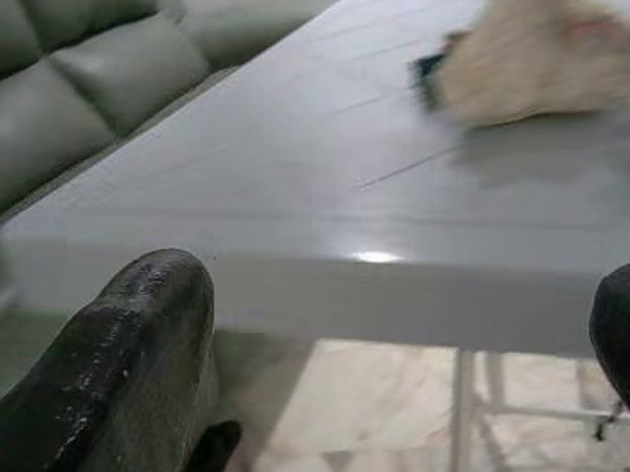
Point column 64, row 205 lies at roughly 344 millimetres from the camera.
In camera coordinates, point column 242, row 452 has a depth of 1091 millimetres.
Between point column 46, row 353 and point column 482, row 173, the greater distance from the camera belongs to point column 482, row 173.
